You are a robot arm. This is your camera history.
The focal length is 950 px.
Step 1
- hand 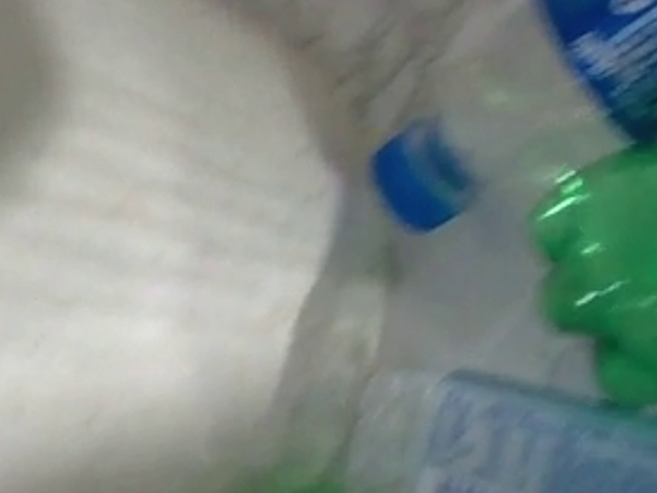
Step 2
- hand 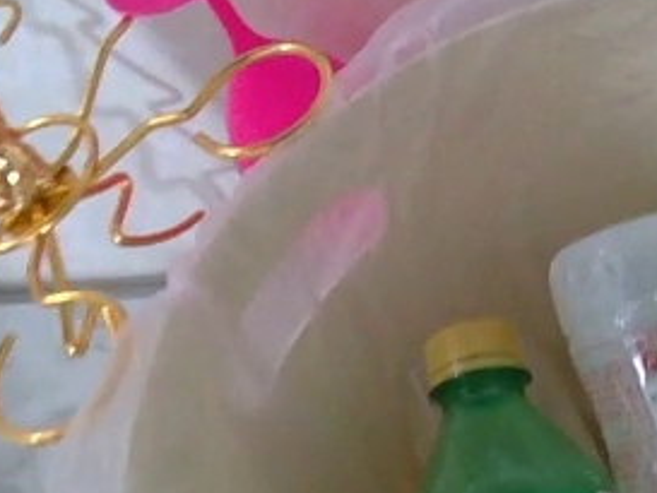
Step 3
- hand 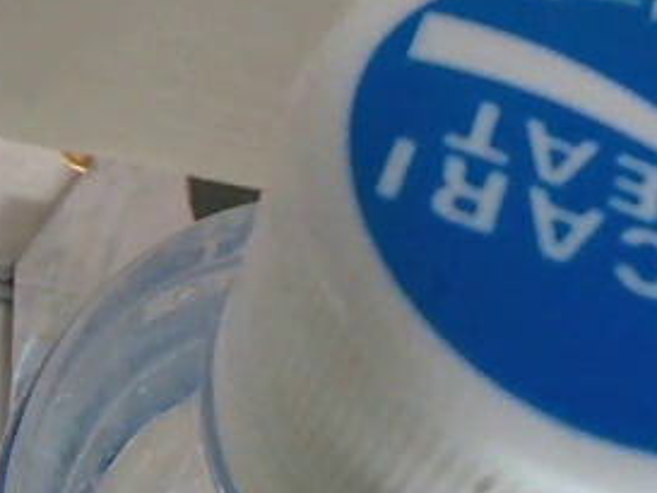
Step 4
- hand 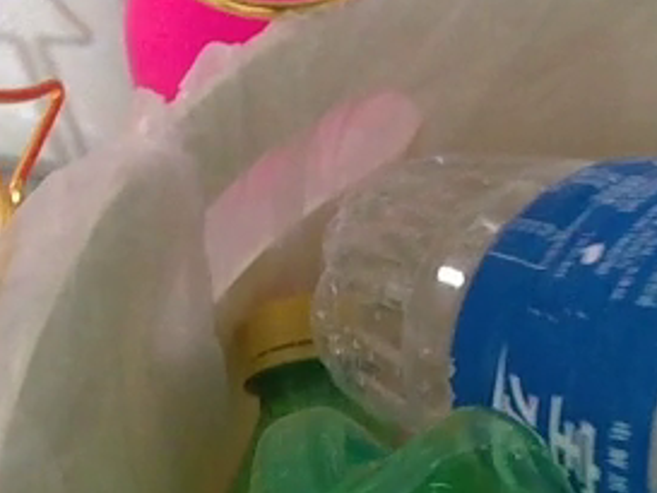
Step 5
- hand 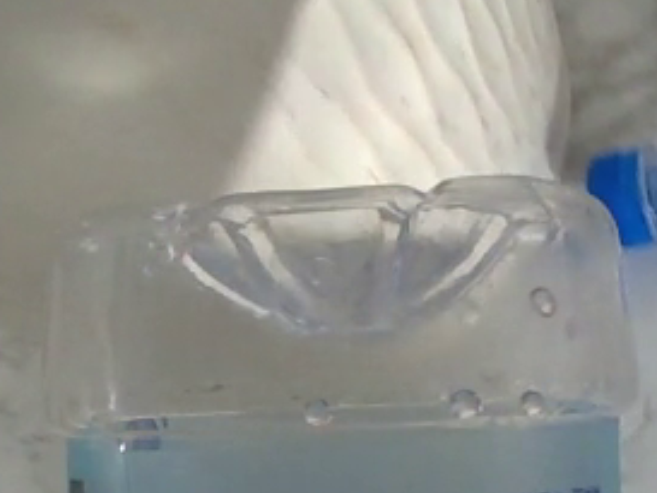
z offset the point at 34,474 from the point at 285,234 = 29.2 cm
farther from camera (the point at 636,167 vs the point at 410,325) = the point at 636,167
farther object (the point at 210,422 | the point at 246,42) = the point at 246,42
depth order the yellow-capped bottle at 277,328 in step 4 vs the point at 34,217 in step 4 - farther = the yellow-capped bottle at 277,328 in step 4
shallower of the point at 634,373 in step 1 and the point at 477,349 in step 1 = the point at 634,373 in step 1
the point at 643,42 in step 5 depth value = 33.8 cm
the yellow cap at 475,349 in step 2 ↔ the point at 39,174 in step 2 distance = 17.7 cm
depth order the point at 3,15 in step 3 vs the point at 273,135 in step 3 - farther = the point at 273,135 in step 3
